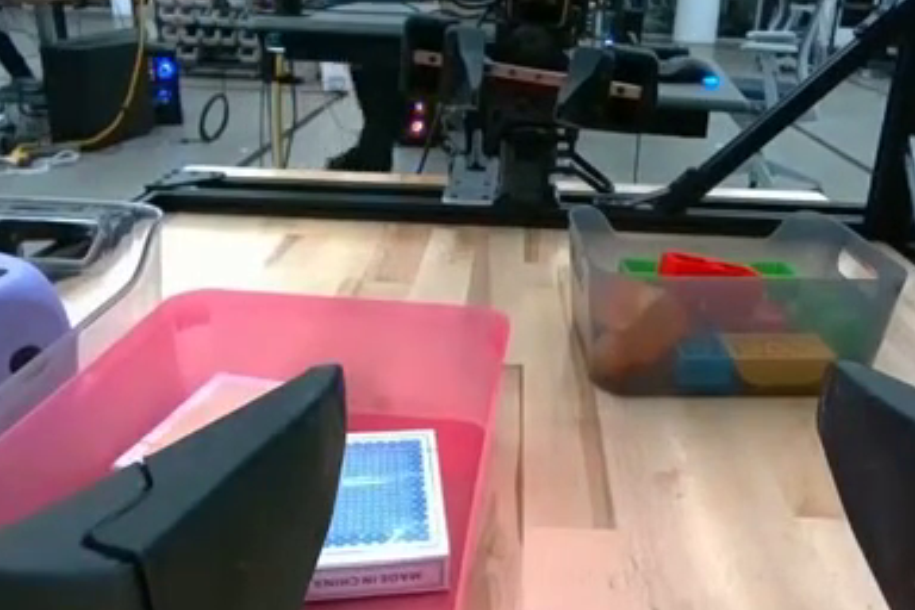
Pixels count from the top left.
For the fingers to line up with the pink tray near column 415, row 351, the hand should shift 69 mm left.
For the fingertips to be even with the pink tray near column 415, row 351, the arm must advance 287 mm.
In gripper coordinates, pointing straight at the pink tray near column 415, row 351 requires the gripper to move down.
